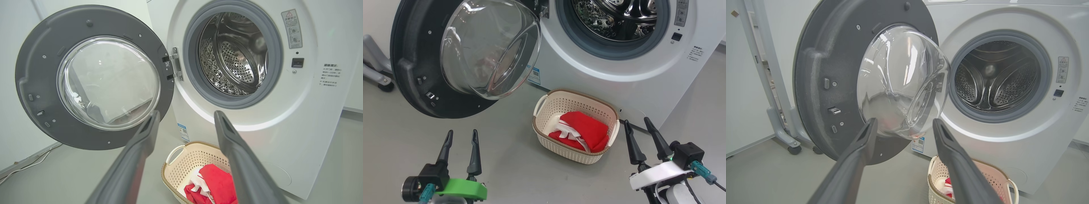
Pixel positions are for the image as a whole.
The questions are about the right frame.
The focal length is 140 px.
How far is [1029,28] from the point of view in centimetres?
38.7

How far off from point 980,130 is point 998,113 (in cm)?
9.5

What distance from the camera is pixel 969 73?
577 mm

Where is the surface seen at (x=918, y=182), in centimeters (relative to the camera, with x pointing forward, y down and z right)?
(54.9, 29.1, 4.2)

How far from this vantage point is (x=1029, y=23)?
38.1 cm

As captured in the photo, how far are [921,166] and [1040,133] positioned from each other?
463 millimetres

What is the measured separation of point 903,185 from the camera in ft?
1.715

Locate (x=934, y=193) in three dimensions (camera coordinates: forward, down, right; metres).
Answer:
(0.434, 0.266, 0.086)

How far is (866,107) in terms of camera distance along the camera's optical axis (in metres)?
0.240

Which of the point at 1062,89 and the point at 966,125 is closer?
the point at 1062,89

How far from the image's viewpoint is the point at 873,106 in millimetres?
243

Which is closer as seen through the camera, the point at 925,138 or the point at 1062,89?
the point at 1062,89

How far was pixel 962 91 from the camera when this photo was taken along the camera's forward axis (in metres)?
0.559

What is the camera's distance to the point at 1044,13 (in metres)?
0.347

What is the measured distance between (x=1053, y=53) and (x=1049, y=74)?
0.062 metres

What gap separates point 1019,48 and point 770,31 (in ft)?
2.908
